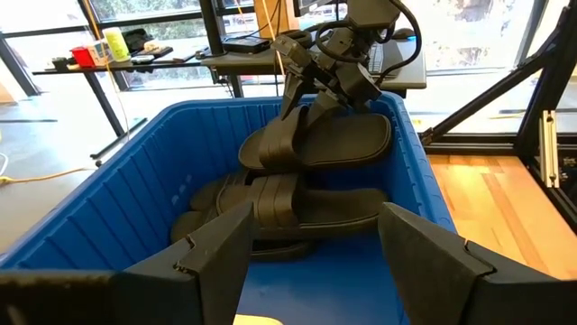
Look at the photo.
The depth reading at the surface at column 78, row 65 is 2.10m.
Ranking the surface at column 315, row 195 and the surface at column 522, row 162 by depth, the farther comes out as the surface at column 522, row 162.
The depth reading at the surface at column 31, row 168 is 2.50m.
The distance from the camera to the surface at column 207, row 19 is 1.03m.
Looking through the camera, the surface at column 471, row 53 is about 3.03m away.
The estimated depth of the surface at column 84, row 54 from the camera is 2.02m.
